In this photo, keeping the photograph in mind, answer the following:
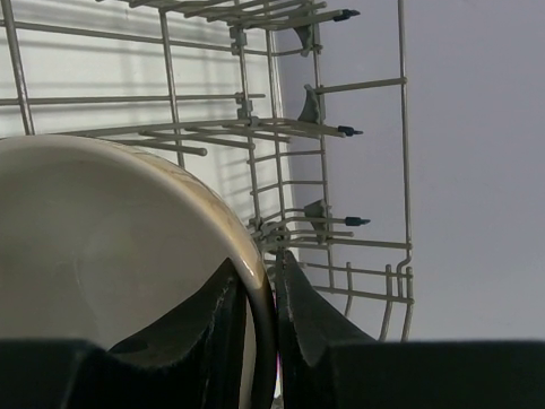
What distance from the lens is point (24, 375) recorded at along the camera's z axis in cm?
3.3

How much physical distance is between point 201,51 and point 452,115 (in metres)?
0.272

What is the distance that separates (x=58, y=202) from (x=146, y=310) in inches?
2.13

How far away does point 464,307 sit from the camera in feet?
1.675

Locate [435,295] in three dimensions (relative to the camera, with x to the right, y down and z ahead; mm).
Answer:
(193, 108, 526)

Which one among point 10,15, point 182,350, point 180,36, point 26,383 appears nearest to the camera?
point 26,383

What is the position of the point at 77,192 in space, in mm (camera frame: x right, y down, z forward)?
(-69, -4, 158)

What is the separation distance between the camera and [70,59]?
284 millimetres

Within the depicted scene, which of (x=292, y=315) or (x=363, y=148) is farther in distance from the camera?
(x=363, y=148)

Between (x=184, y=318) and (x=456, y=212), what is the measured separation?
0.461 meters

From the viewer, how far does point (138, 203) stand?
0.164m

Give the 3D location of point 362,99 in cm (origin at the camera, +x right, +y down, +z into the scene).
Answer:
(10.5, -12.2, 52.0)

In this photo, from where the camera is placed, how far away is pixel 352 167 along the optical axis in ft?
1.785

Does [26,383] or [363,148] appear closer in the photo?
[26,383]

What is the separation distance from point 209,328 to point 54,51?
0.837 ft

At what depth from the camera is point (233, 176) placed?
41.1cm

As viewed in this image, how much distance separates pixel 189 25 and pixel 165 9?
0.042 metres

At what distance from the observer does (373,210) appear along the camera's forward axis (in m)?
0.540

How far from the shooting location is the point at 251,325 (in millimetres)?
124

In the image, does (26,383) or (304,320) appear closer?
(26,383)

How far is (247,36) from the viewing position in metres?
0.419

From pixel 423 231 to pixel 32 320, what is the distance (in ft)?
1.445

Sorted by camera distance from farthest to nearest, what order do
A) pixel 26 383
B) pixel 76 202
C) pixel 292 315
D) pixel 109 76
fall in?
pixel 109 76
pixel 76 202
pixel 292 315
pixel 26 383
